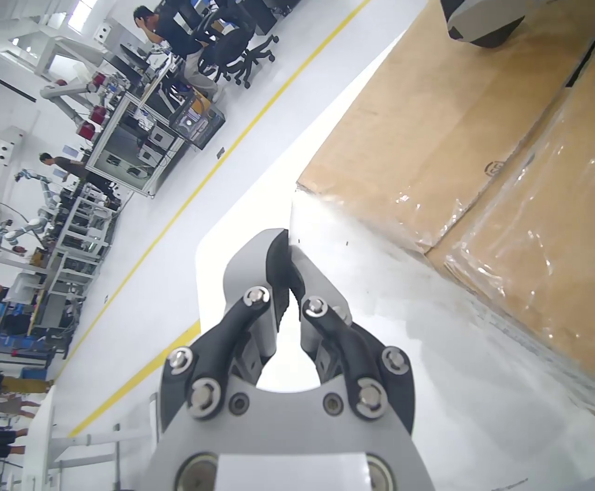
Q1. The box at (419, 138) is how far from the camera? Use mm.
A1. The depth is 129mm.

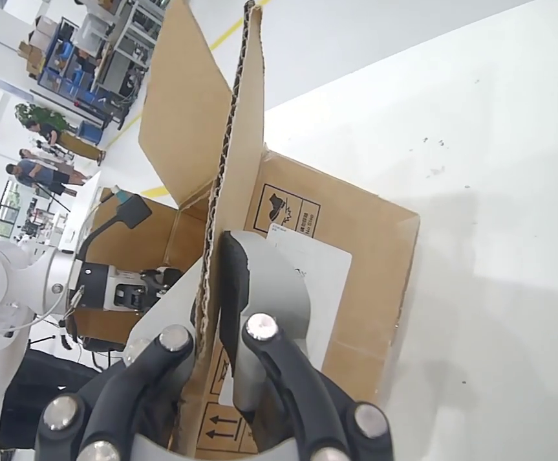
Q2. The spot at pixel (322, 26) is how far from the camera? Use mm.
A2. The depth is 1755mm.

